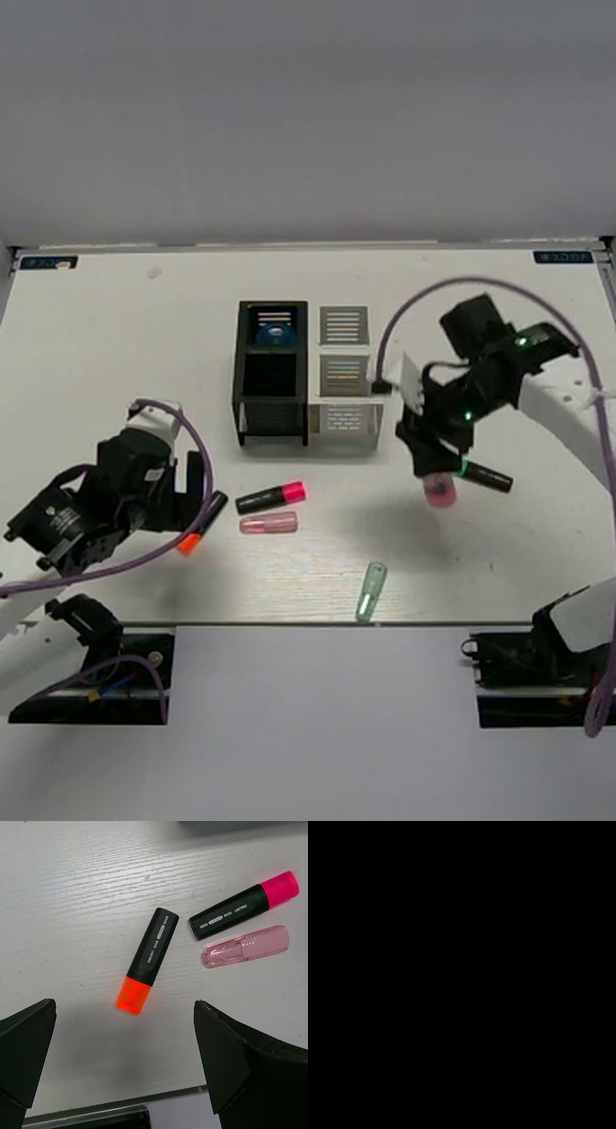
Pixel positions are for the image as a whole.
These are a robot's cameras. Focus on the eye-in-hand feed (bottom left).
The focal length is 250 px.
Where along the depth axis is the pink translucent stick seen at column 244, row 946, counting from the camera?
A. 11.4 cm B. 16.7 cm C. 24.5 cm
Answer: C
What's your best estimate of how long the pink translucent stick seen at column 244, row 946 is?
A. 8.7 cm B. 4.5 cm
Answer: A
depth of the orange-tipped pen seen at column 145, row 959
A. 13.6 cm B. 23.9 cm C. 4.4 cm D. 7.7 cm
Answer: B
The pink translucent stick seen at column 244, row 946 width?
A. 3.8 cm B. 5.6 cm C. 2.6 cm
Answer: C
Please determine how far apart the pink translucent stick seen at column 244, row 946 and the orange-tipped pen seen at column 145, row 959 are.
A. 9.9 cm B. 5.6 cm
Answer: A
